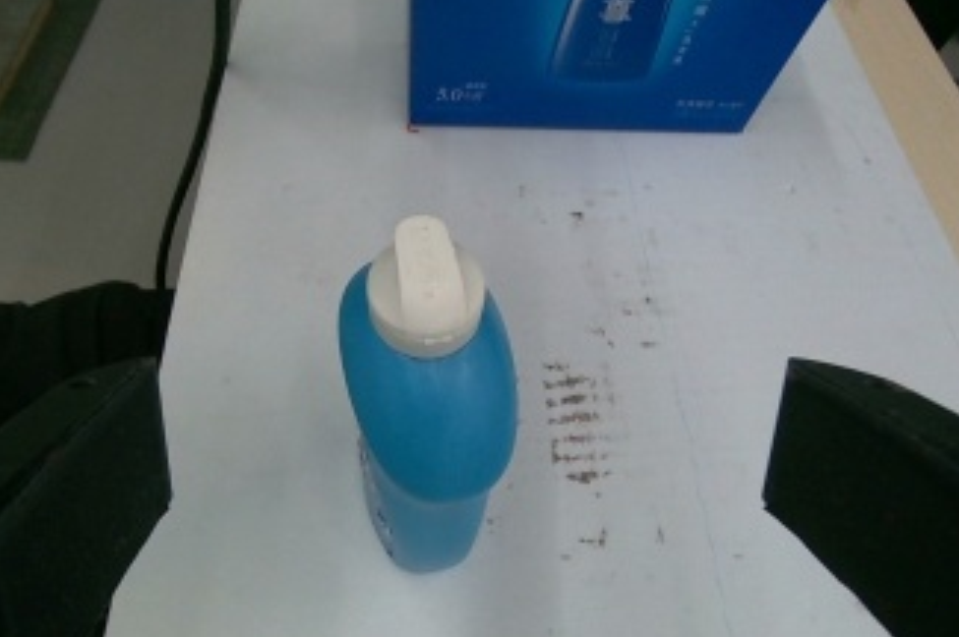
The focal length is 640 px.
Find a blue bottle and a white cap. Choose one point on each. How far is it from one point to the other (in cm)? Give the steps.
Blue bottle: at (423, 334), depth ≈ 17.0 cm
White cap: at (426, 278), depth ≈ 16.7 cm
Gap across the image ≈ 1.5 cm
Depth gap = 17.0 - 16.7 = 0.3 cm
Straight-line distance = sqrt(gap across the image^2 + depth gap^2) = sqrt(1.5^2 + 0.3^2) = 1.5 cm
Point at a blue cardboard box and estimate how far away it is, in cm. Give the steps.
Position in the image: (662, 60)
Edge pixels: (411, 61), (783, 61)
Apparent size = 783 - 411 = 372 px
True size ≈ 24.1 cm
Depth = focal length * true size / apparent size = 640 * 24.1 / 372 = 41.5 cm
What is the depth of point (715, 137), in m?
0.465
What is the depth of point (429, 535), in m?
0.249
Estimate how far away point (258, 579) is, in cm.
31.7
